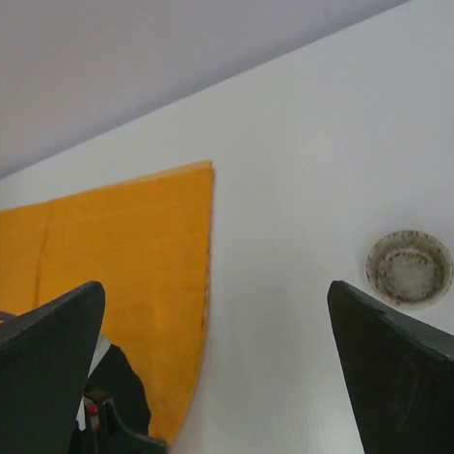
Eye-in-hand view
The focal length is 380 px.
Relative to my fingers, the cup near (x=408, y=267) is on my right.
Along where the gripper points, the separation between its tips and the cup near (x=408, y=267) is 131 millimetres.
